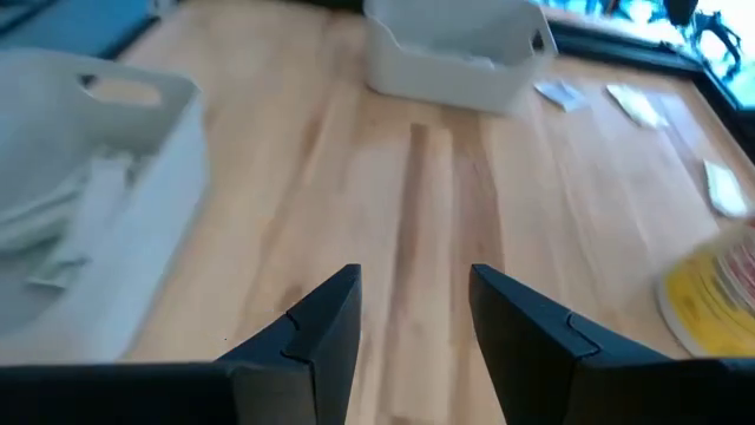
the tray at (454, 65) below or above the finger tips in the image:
Above.
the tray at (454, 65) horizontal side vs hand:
Right.
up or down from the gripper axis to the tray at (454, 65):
Up.
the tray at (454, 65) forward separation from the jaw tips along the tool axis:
314 mm.
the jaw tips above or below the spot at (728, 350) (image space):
Above.
